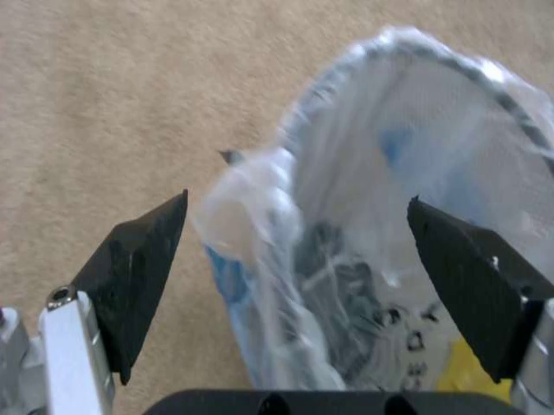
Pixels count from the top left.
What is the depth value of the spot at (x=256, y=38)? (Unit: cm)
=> The camera is 47.6 cm from the spot at (x=256, y=38).
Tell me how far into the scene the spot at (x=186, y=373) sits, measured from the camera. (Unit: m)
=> Its depth is about 0.321 m.
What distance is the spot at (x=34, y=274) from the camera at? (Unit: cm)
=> Estimated at 33.8 cm.
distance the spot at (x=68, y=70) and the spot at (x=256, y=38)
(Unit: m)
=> 0.284 m
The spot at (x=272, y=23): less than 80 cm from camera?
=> yes
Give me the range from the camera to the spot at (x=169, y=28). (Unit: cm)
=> Depth: 45.2 cm.
